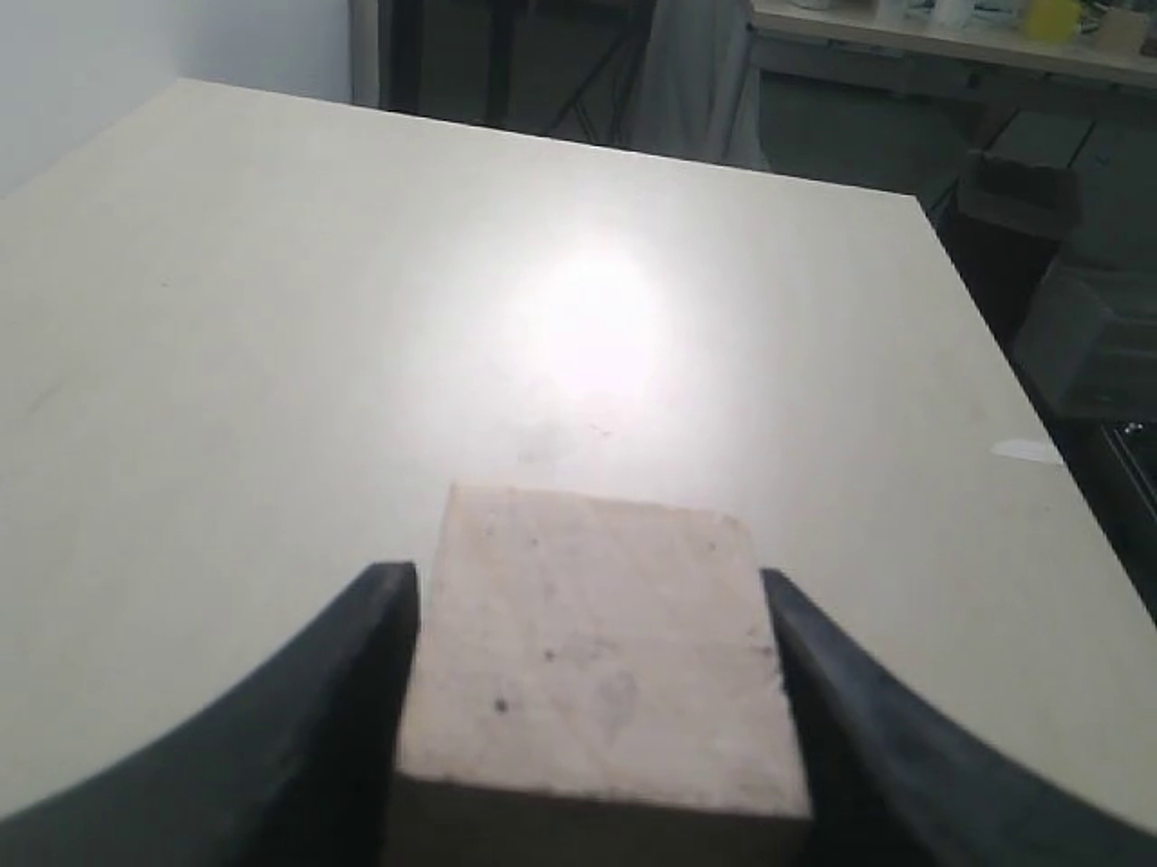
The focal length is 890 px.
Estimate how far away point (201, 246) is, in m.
0.596
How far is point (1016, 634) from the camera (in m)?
0.413
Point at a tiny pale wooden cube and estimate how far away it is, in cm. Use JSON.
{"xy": [597, 717], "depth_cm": 8.6}
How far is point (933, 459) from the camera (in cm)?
51.2
